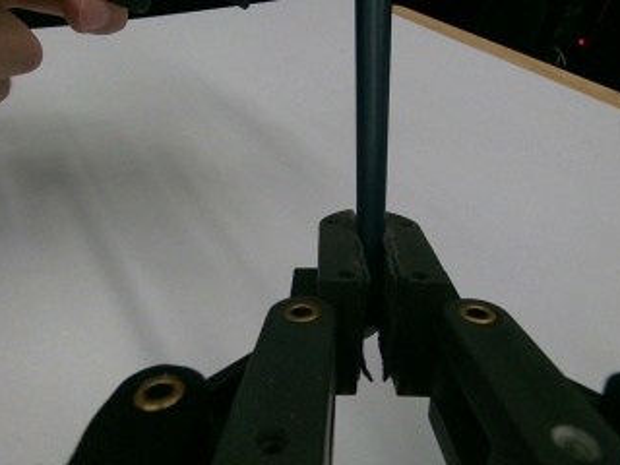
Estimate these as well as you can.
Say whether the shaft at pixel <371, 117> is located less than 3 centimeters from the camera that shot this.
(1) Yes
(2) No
2
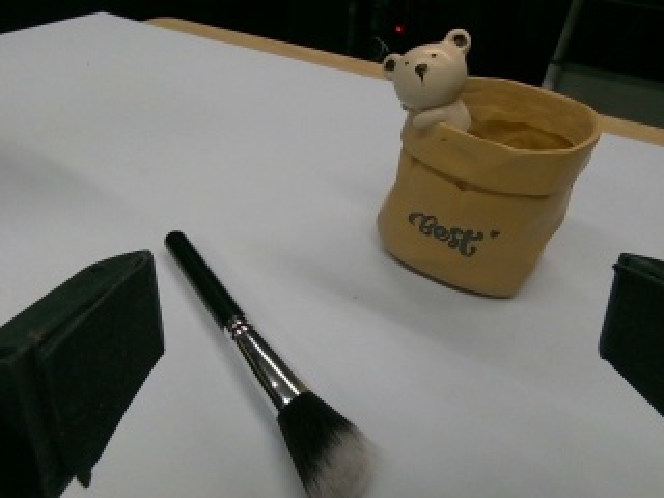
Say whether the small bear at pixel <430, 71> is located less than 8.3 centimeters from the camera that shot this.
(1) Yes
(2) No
2
